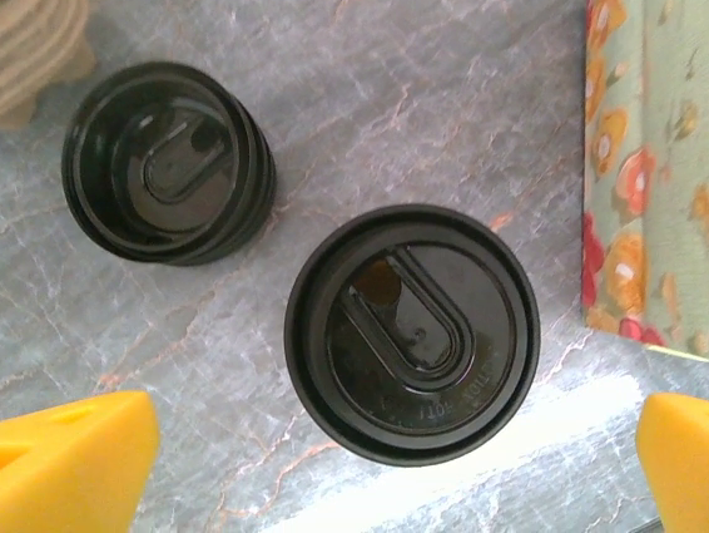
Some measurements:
Q: Which is closer to the tips of the gripper's fingers, the loose black lid at pixel column 168, row 163 or the spare cardboard carrier at pixel column 33, row 19?
A: the loose black lid
Q: Measured against the takeout coffee at pixel column 412, row 335, does the loose black lid at pixel column 168, row 163 sit left or right in the frame?
A: left
Q: In camera-relative terms, what left/right, up/down and forward/back movement carries the takeout coffee at pixel column 412, row 335 to the position of the paper bag at pixel column 678, row 144? No need to be exact.
A: right by 11 centimeters, up by 7 centimeters and forward by 3 centimeters
